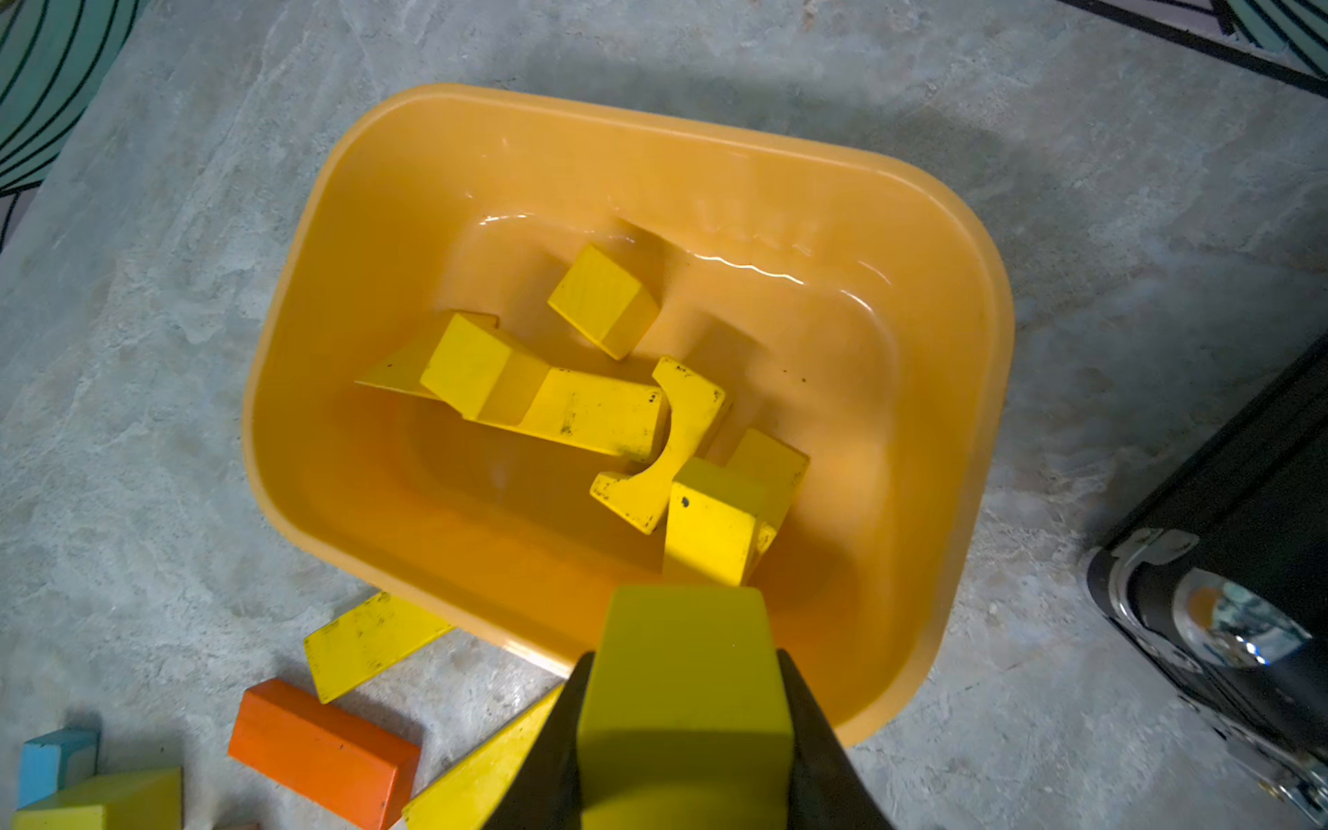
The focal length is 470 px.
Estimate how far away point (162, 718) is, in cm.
23.4
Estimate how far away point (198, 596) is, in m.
0.235
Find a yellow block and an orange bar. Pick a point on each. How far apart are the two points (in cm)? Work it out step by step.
Yellow block: at (384, 629), depth ≈ 20.7 cm
Orange bar: at (325, 753), depth ≈ 20.3 cm
Difference in the image plane ≈ 5.4 cm
Depth difference = 20.7 - 20.3 = 0.4 cm
Total distance = √(difference in the image plane² + depth difference²) = √(5.4² + 0.4²) = 5.4 cm
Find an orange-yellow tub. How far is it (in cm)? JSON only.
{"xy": [823, 272], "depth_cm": 19.1}
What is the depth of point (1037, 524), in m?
0.175
